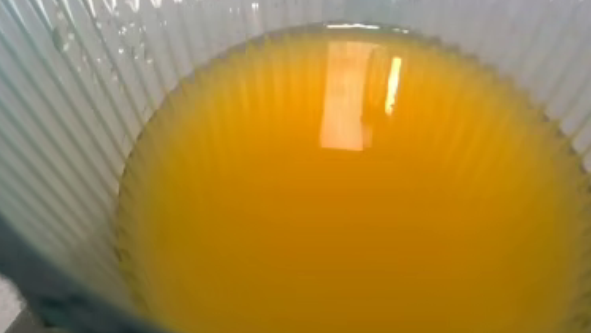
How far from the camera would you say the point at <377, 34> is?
Looks like 6.6 in.
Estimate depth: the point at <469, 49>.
6.4 in from the camera.
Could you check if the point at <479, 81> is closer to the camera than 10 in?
Yes
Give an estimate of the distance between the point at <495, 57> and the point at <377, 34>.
~1.5 in
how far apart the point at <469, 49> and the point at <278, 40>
2.4 in
